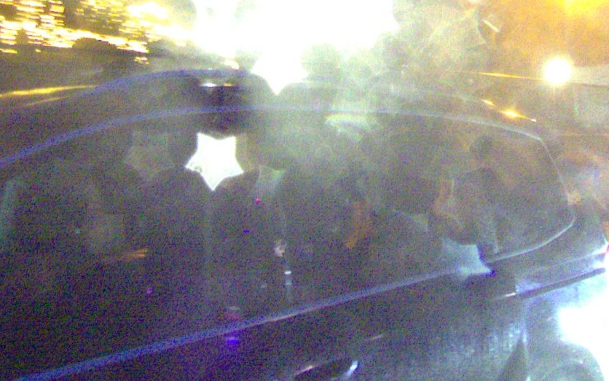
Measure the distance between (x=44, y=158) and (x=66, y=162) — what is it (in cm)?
5

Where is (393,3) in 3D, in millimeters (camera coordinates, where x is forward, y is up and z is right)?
(64812, 16296, 7948)

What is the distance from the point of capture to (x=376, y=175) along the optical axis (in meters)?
2.34

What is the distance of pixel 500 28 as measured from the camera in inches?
2529

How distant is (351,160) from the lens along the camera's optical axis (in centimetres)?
218

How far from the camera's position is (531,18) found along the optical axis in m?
79.3

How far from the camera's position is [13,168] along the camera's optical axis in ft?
4.79

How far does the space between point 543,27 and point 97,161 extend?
82835 mm

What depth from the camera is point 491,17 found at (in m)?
63.6

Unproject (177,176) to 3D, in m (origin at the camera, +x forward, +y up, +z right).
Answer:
(2.02, 0.04, -0.36)

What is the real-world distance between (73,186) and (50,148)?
58.9 inches

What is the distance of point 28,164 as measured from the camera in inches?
57.7

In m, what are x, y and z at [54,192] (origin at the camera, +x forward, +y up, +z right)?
(2.91, -0.01, -1.02)

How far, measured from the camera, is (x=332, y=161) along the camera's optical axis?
2.33m

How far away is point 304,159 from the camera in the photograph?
77.6 inches
